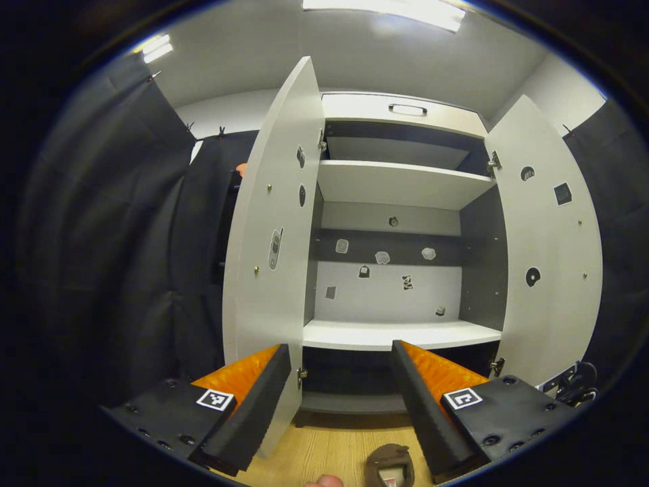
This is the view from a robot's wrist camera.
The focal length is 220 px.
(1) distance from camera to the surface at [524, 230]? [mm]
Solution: Close to 315 millimeters.
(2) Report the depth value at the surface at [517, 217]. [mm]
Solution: I'd estimate 339 millimeters.
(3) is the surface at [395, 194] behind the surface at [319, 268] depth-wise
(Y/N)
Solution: N
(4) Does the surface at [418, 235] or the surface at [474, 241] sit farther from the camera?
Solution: Looks like the surface at [418, 235].
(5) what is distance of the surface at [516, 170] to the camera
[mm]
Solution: About 321 millimeters from the camera.
